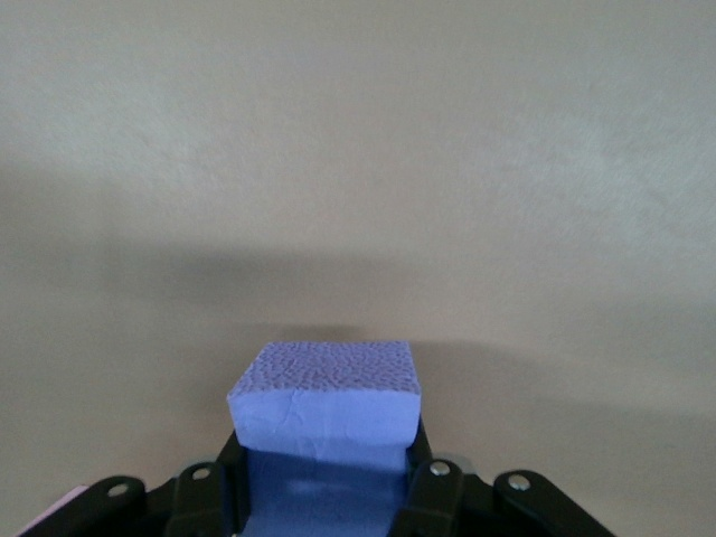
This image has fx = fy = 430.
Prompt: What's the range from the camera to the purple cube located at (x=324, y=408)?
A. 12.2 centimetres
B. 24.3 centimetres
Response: A. 12.2 centimetres

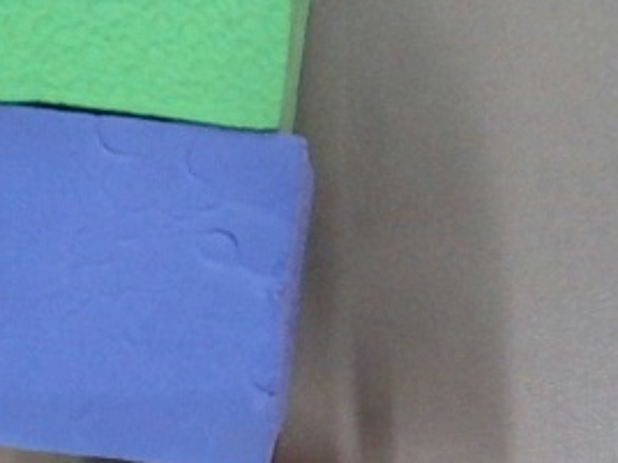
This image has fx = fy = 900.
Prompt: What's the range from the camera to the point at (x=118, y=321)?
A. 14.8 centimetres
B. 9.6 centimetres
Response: A. 14.8 centimetres

